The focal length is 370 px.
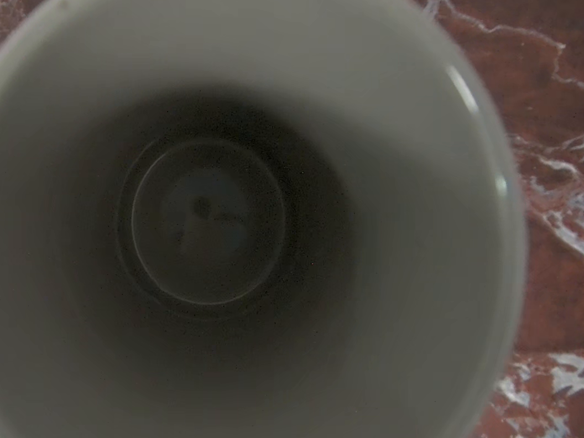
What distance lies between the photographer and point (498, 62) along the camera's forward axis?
0.202 m

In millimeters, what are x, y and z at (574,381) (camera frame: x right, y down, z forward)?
(123, 68, 204)

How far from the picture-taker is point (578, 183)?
20.4 centimetres

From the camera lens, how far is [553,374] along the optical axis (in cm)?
20.3

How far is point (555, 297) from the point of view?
8.00 inches

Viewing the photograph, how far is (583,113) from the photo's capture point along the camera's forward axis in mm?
204

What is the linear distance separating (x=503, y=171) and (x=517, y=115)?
16.6cm

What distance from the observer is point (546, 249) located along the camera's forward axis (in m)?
0.203

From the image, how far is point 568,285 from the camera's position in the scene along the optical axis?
0.204 m

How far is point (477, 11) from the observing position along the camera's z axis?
20.1 centimetres

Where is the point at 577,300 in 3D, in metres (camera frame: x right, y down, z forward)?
(0.124, 0.034, 0.204)

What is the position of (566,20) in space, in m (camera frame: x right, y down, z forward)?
(0.122, -0.086, 0.204)

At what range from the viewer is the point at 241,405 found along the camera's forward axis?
0.081 meters
